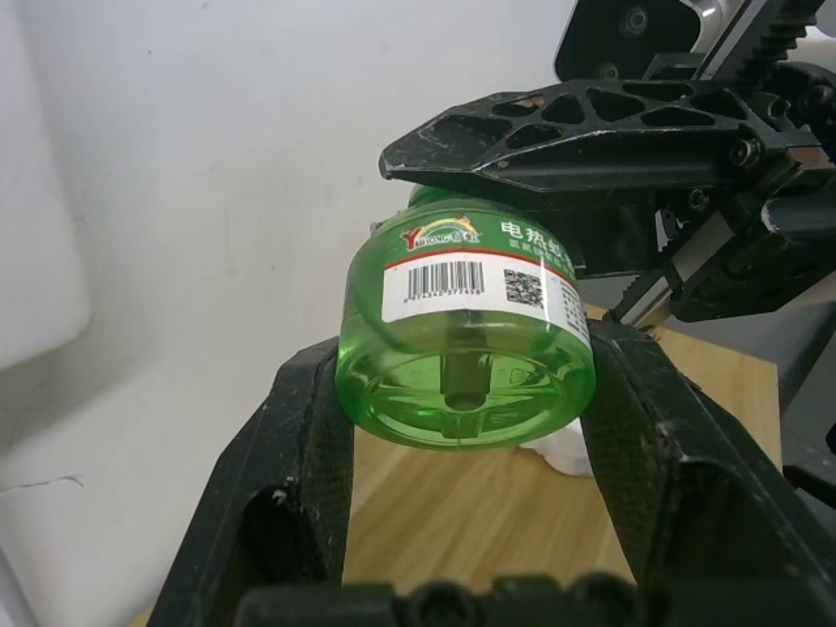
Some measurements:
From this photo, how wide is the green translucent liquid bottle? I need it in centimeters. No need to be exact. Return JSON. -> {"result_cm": 4}
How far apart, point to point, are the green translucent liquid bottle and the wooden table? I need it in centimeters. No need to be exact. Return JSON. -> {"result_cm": 29}
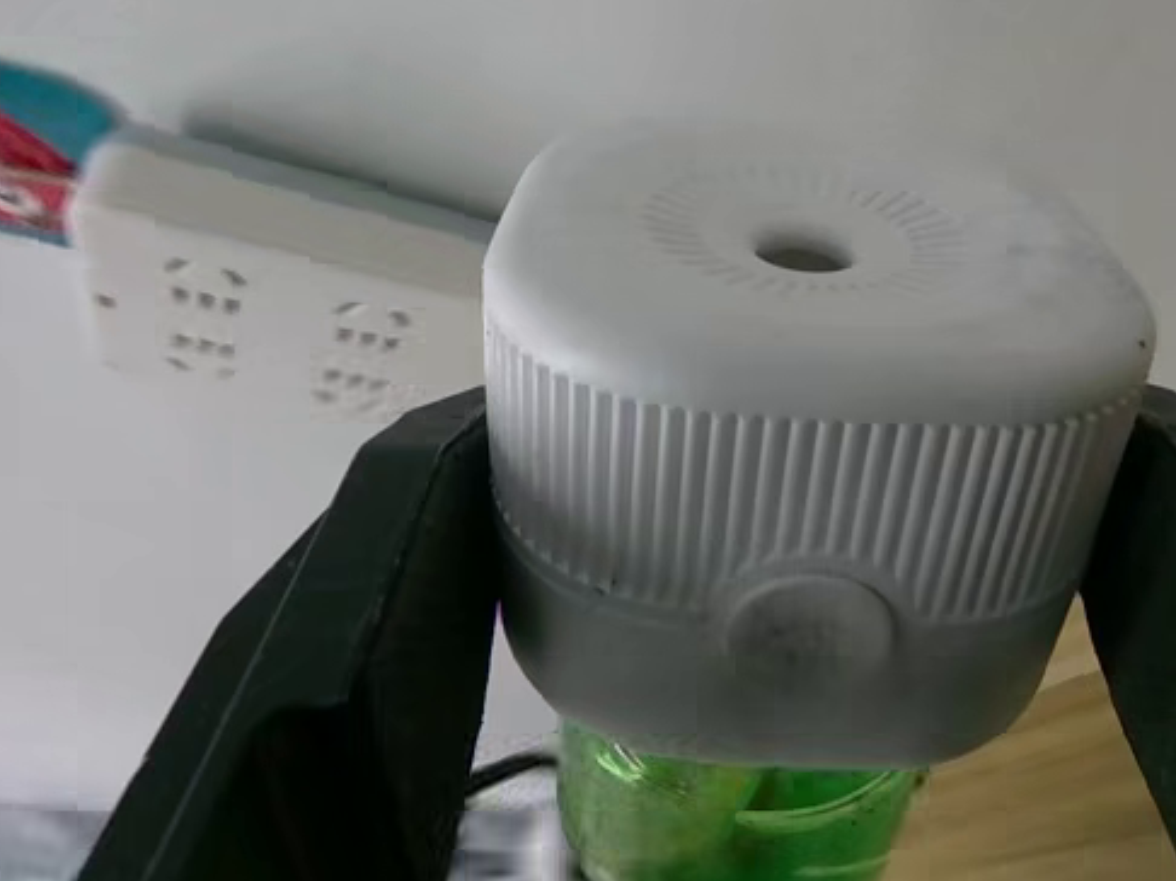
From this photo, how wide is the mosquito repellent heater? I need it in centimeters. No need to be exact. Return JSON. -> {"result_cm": 5}
